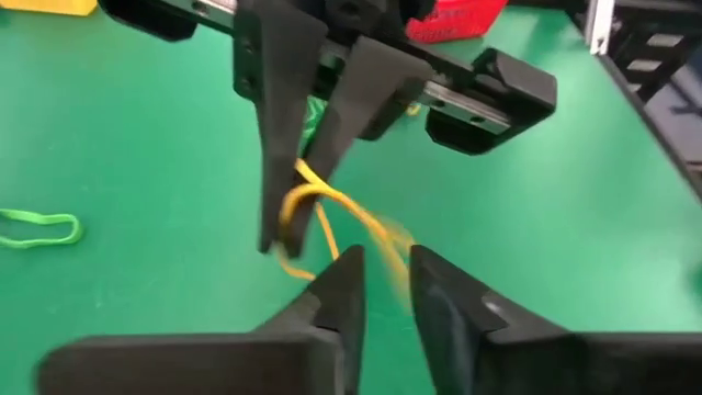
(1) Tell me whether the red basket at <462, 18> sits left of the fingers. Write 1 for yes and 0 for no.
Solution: 0
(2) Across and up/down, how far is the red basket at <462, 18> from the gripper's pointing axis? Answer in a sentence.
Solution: The sideways and vertical offset from the gripper's axis to the red basket at <462, 18> is 11.4 centimetres right and 11.5 centimetres up.
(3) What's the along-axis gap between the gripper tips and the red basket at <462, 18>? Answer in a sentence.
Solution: The along-axis distance from the fingertips to the red basket at <462, 18> works out to 36.0 centimetres.
